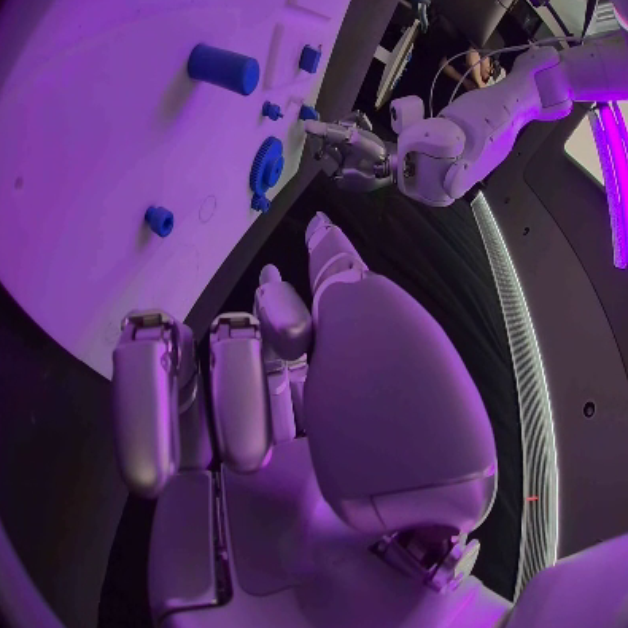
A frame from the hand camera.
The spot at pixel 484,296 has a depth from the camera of 1.369 meters.
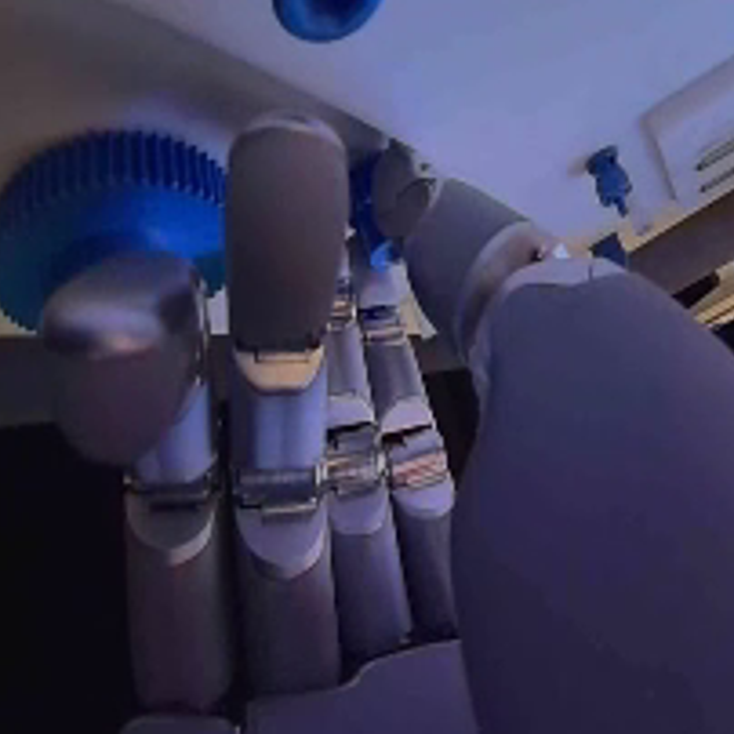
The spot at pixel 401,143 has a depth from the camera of 0.112 meters.
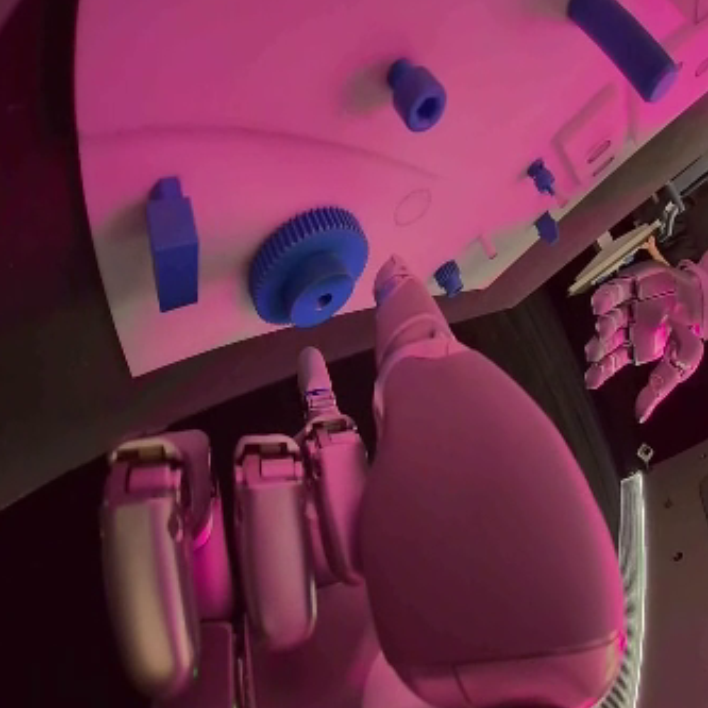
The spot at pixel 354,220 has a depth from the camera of 0.132 meters.
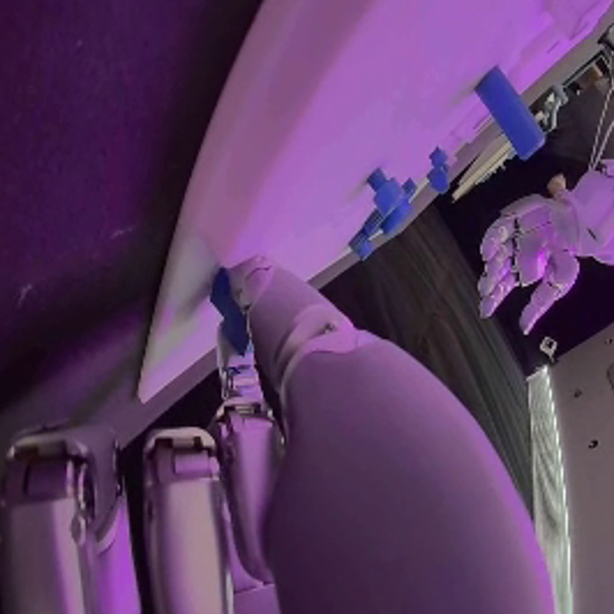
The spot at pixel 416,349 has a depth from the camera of 1.177 meters.
